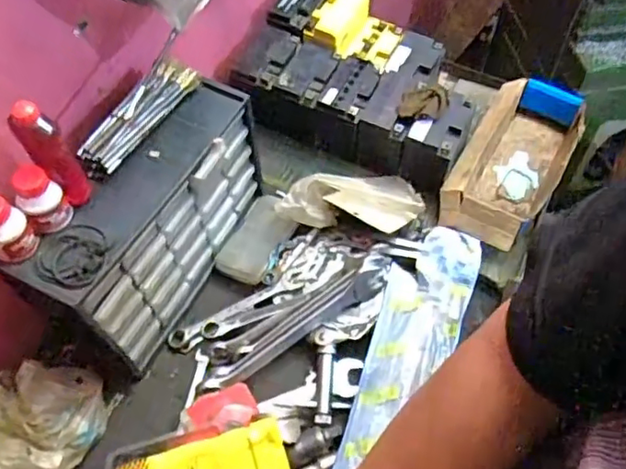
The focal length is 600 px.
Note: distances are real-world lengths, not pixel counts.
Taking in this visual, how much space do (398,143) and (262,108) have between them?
214 mm

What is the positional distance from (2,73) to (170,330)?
34.1 centimetres

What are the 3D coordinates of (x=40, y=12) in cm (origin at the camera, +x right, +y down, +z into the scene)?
(-25.7, -21.3, 58.3)

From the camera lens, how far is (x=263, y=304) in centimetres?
77.0

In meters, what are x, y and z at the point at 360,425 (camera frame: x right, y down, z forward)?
(0.054, 0.206, 0.670)

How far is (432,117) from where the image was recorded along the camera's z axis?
806 mm

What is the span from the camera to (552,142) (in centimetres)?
87.9

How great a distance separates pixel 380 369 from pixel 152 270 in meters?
0.277

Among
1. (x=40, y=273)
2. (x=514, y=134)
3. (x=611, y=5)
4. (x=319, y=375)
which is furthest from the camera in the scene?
(x=611, y=5)

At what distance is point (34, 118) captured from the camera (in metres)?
0.532

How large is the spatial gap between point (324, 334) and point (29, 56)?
0.432 meters

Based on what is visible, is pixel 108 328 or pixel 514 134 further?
pixel 514 134

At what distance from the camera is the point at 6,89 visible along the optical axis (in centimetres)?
59.4

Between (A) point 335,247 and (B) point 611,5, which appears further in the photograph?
(B) point 611,5

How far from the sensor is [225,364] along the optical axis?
2.388 ft

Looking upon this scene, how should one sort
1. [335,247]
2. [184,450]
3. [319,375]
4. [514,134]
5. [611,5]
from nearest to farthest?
[184,450], [319,375], [335,247], [514,134], [611,5]

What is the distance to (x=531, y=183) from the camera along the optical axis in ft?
2.814

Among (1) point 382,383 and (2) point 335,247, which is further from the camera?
(2) point 335,247

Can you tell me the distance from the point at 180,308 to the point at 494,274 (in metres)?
0.404

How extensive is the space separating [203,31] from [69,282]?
60.4 centimetres

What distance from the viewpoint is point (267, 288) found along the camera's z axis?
76.8cm

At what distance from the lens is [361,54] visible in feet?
2.982

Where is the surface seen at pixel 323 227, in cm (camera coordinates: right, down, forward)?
(1.5, -1.1, 78.4)
